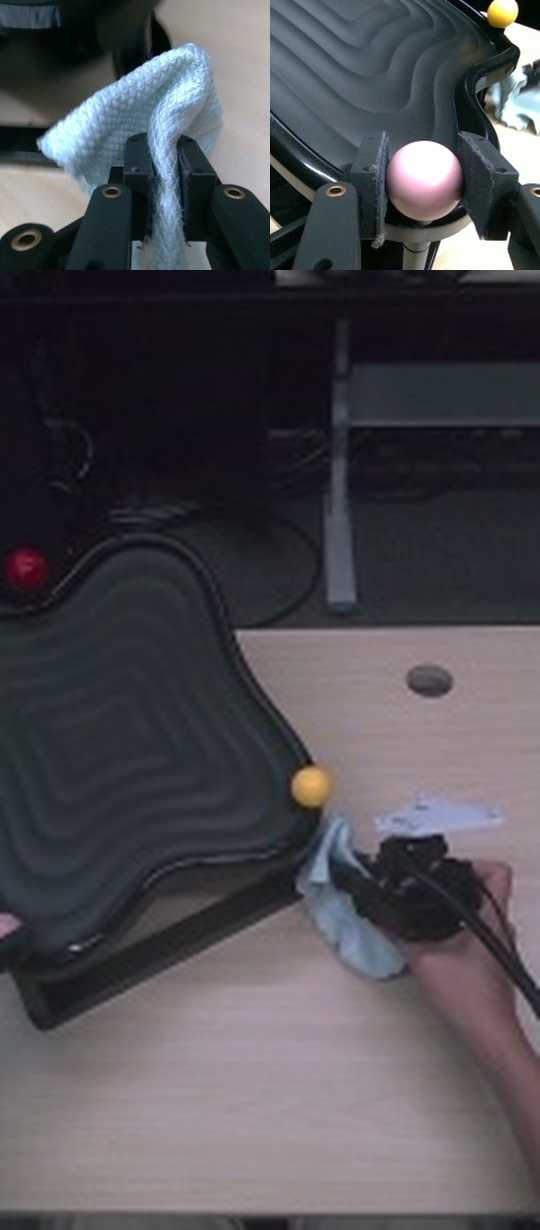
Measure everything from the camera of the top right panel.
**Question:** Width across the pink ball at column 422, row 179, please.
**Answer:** 2.8 centimeters

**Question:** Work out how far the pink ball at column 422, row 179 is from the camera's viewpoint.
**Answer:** 8.6 centimeters

